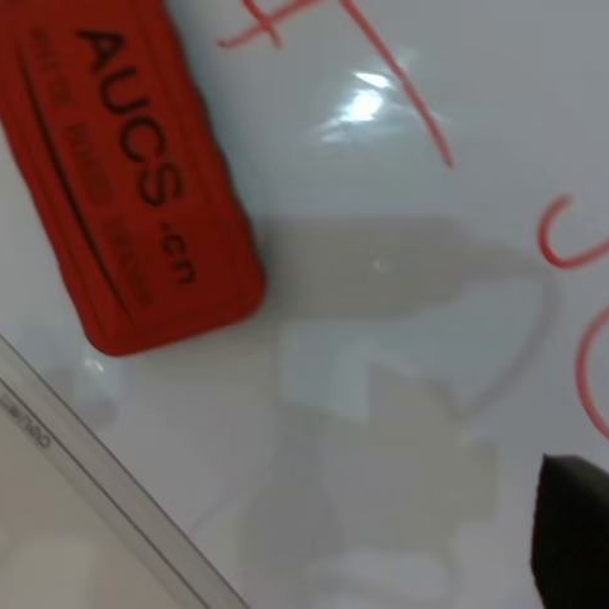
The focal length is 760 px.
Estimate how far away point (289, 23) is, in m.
0.232
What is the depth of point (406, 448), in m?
0.249
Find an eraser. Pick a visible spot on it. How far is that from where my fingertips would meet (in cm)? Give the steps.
Where the fingertips would meet: at (245, 505), depth ~ 12.0 cm
Eraser: at (117, 171), depth ~ 22.3 cm
Ahead = object depth - fingertip depth = 22.3 - 12.0 = 10.3 cm
Right of the fingertips ~ -3.3 cm
Down from the fingertips ~ -7.1 cm
Total distance = sqrt(ahead**2 + right**2 + down**2) = sqrt(10.3**2 + (-3.3)**2 + (-7.1)**2) = 12.9 cm
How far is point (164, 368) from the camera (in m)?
0.254
